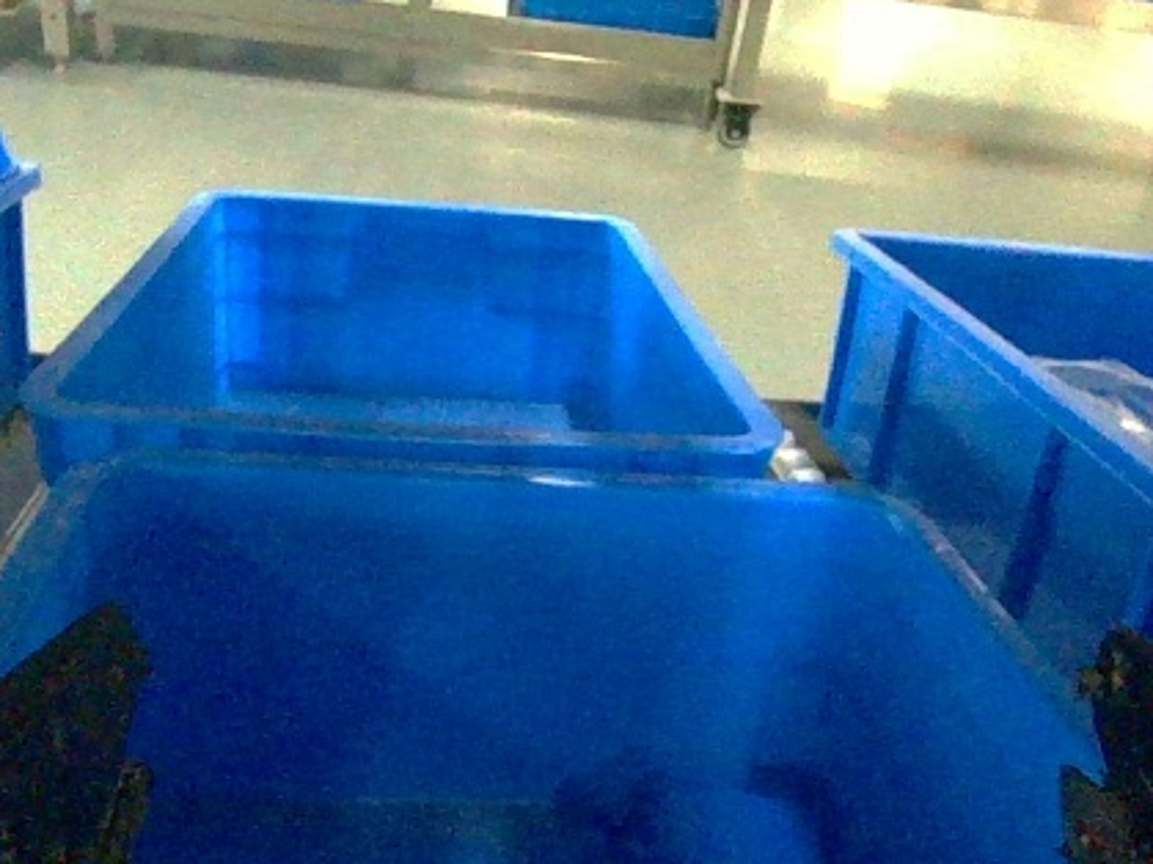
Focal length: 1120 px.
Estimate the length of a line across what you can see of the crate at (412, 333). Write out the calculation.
Real size ~ 32.9 cm
Edge pixels: (69, 335), (711, 333)
Size in the image = sqrt((711 - 69)**2 + (335 - 333)**2) = 642 px
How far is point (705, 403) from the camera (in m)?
0.56
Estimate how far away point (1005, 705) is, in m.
0.34
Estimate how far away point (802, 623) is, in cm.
45.3
